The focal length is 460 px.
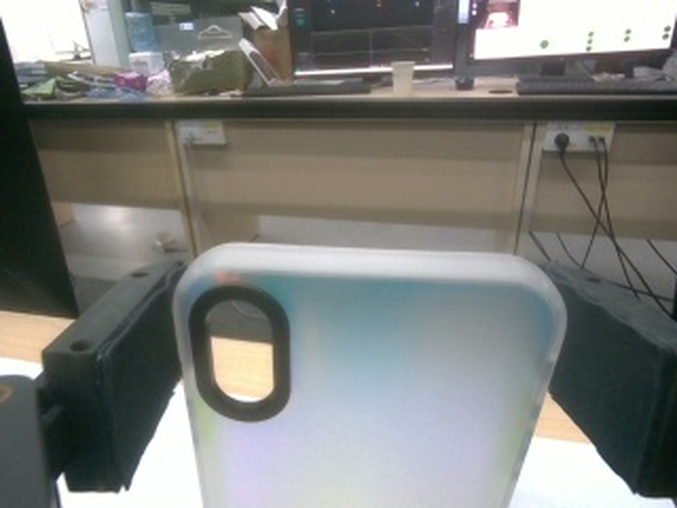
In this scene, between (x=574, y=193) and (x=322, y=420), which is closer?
(x=322, y=420)

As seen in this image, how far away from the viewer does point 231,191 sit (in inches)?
66.40

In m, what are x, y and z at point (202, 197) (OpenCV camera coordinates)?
(-0.519, -0.213, 1.723)

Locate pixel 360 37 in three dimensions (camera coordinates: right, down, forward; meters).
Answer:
(0.079, -0.787, 1.671)

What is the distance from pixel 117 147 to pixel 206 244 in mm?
491

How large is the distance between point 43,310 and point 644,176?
1862 mm

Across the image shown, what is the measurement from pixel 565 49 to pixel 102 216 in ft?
7.976

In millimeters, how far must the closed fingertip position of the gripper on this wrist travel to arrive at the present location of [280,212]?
1609

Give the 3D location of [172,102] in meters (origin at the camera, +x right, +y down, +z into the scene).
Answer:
(-0.429, -0.390, 1.163)

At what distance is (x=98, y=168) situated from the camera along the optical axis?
5.717 feet

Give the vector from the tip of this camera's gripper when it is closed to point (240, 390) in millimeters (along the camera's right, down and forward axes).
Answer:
(-92, 117, 299)

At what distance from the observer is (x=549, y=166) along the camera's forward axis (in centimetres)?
140.1

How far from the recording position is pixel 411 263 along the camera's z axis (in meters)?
0.076

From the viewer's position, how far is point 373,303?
77 mm

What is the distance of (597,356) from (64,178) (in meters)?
2.088

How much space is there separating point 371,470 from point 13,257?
5.229ft

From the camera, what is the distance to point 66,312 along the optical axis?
142.1 cm

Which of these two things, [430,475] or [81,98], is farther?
[81,98]

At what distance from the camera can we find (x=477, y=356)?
81 mm

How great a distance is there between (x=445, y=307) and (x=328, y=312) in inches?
0.76

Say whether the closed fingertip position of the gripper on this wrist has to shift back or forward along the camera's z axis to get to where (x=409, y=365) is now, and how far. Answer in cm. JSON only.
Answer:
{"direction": "back", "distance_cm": 3.1}

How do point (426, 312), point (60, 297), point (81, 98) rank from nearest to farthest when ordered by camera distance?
point (426, 312) → point (60, 297) → point (81, 98)

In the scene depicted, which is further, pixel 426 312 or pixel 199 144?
pixel 199 144

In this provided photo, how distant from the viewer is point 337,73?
1739 mm

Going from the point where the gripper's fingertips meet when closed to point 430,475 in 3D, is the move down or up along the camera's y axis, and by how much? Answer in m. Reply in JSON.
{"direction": "down", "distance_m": 0.037}

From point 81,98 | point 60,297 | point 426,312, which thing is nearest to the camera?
point 426,312

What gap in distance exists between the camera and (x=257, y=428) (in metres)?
0.087
